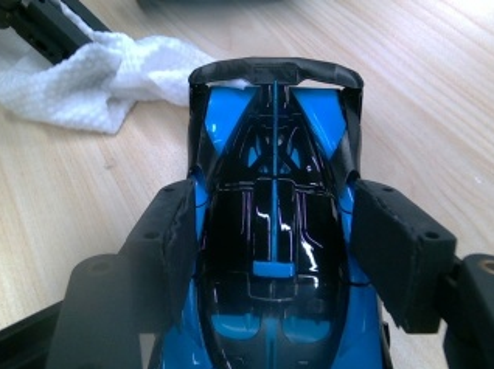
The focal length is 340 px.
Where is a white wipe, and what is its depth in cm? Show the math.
Location: (80, 95)
Endpoints: (65, 127), (94, 32)
Size in the image = sqrt((94 - 65)^2 + (127 - 32)^2) = 99 px
True size: about 4.6 cm
Depth = focal length * true size / size in the image = 340 * 4.6 / 99 = 15.8 cm
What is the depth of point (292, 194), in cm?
10.4
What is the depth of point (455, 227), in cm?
13.4
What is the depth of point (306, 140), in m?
0.121
